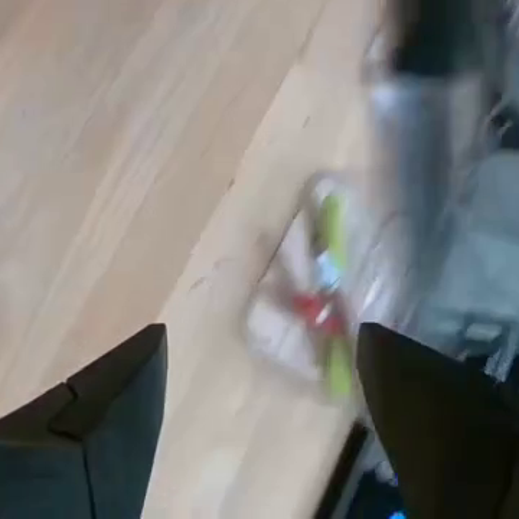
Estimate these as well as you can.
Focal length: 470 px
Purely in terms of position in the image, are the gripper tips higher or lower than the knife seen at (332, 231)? Lower
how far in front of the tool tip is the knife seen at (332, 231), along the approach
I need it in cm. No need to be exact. 24 centimetres
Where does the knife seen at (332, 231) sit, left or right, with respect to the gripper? Right
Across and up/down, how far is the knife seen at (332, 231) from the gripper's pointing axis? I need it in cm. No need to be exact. 8 centimetres to the right and 4 centimetres down
